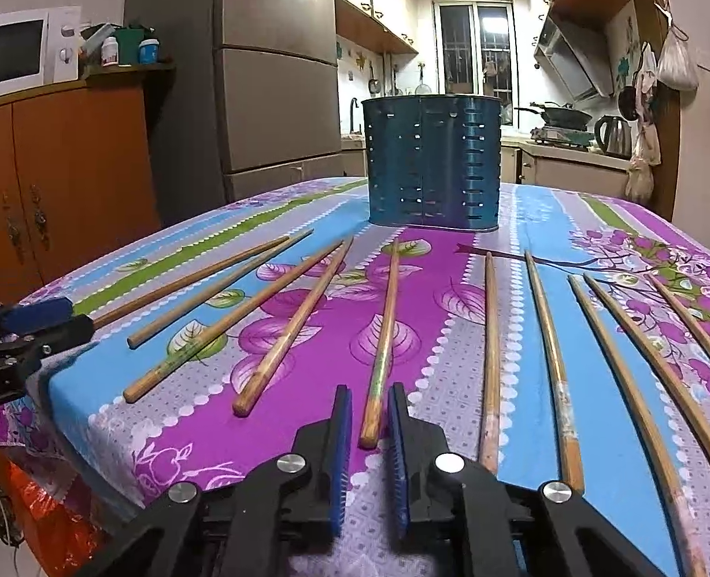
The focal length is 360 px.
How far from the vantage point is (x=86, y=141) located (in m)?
0.645

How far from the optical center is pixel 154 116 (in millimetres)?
911

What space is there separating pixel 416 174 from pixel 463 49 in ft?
11.286

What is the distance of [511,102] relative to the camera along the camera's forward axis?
285.5 centimetres

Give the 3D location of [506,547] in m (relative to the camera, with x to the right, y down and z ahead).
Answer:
(0.028, 0.048, 0.049)

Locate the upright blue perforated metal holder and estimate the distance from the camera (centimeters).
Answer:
(433, 162), 33.5 centimeters

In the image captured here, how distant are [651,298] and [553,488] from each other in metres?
0.210

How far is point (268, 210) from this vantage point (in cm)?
51.4

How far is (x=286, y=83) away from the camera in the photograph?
0.931 m

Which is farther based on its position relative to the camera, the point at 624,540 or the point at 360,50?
the point at 360,50

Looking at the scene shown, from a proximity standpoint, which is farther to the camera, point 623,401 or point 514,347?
point 514,347

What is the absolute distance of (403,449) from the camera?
8.7cm

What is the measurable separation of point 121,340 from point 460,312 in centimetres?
21.0

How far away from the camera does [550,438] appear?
0.105 metres

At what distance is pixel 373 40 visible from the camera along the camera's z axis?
2424mm

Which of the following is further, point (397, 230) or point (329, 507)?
point (397, 230)

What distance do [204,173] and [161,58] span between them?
15.66 inches

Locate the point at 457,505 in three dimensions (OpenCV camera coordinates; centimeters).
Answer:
(2.2, 4.7, 6.4)
